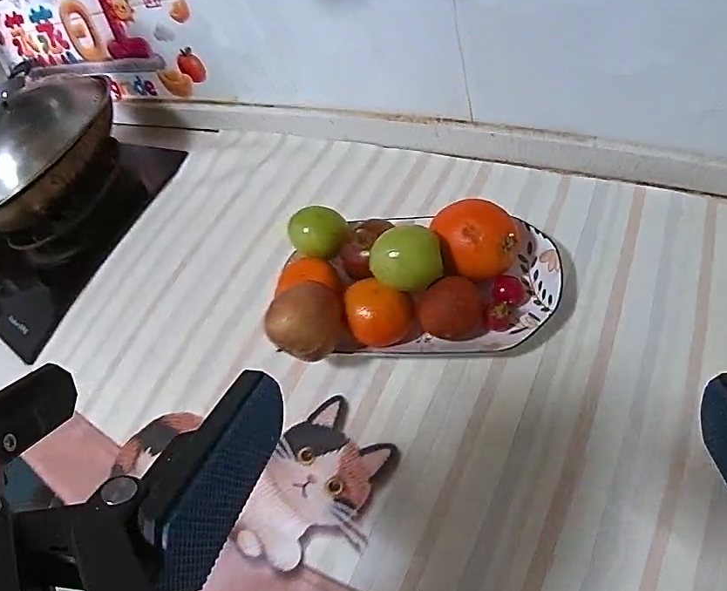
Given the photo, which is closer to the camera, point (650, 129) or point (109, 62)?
point (650, 129)

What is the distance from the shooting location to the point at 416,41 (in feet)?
1.750

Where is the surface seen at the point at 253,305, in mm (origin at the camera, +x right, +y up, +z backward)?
(-120, -12, -576)

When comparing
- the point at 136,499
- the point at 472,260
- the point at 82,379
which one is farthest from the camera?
the point at 82,379

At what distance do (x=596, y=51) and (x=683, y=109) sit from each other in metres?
0.108

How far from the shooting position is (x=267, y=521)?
427 millimetres

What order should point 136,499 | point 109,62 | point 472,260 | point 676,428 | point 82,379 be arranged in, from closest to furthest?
point 136,499, point 676,428, point 472,260, point 82,379, point 109,62

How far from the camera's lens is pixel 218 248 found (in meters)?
0.644

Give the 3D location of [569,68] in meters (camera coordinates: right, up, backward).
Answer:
(0.198, 0.224, -0.470)

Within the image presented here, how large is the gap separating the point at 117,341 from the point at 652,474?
1.880 feet

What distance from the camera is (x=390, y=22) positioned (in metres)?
0.527

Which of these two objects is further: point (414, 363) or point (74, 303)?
point (74, 303)

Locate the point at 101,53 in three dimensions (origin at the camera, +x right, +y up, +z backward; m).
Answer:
(-0.503, 0.407, -0.830)

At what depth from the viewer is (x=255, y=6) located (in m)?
0.593

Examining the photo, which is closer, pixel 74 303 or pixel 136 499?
pixel 136 499

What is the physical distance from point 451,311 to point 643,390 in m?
0.174

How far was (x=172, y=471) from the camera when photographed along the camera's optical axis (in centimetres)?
9.0

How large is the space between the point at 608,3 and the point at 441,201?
28.0 centimetres

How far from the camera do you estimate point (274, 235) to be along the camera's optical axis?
629 millimetres

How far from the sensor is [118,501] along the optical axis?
82 mm

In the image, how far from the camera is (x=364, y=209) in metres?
0.614

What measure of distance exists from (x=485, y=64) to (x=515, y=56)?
0.119 ft

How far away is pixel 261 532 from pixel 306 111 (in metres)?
0.523
